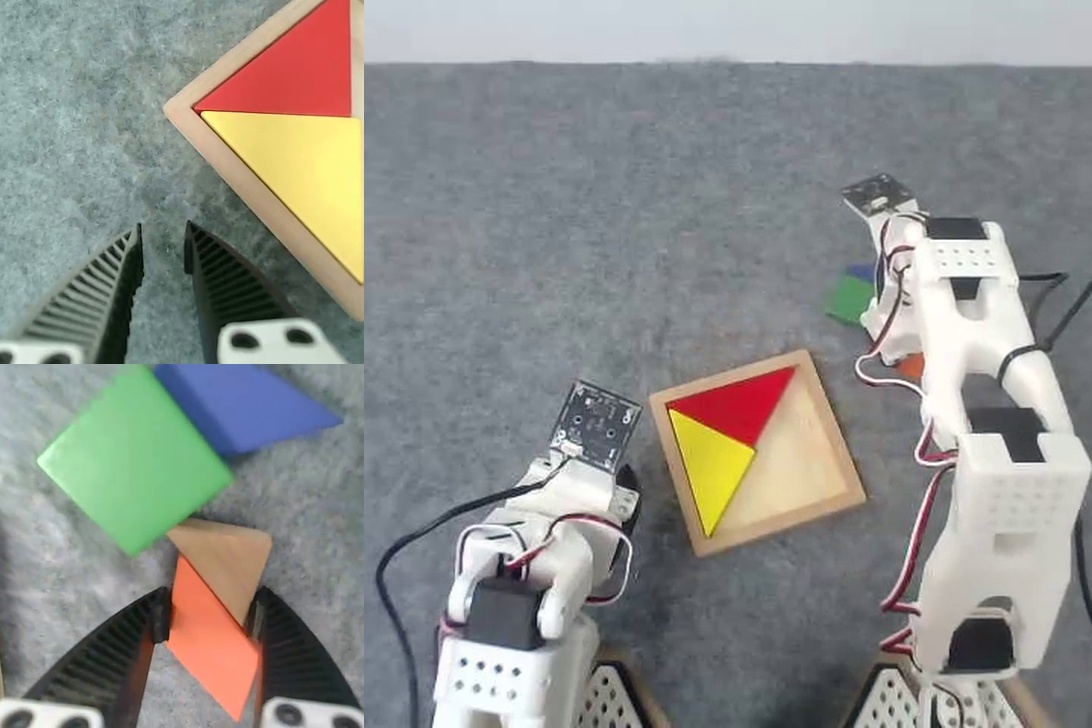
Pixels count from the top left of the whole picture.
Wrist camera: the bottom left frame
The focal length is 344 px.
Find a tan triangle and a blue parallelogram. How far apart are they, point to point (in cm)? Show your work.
Tan triangle: pixel (224, 556), depth ≈ 10.1 cm
Blue parallelogram: pixel (242, 402), depth ≈ 8.3 cm
Difference in the image plane ≈ 3.8 cm
Depth difference = 10.1 - 8.3 = 1.8 cm
Total distance = √(difference in the image plane² + depth difference²) = √(3.8² + 1.8²) = 4.2 cm
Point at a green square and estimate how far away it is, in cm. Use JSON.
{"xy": [136, 458], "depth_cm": 8.1}
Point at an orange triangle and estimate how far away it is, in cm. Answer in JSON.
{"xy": [212, 644], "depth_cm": 11.3}
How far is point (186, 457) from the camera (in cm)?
8.0
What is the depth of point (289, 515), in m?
0.103
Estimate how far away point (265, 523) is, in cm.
10.5
